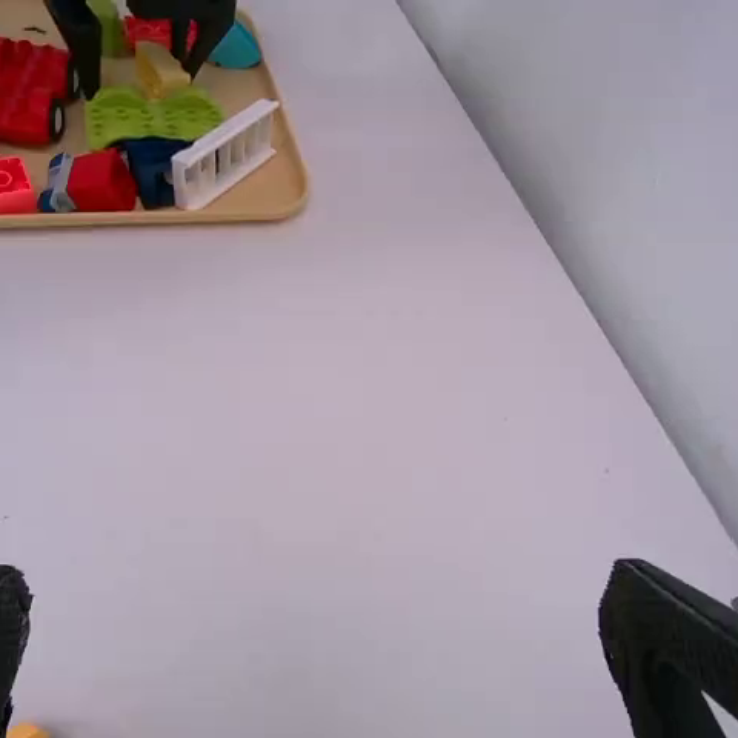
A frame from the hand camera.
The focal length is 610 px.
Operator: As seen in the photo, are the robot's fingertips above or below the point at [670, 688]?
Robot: above
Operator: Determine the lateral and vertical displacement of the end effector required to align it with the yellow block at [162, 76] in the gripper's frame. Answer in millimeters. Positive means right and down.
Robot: (-111, -79)
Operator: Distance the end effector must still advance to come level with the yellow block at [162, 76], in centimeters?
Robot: 40.2
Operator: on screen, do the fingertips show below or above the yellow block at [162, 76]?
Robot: below
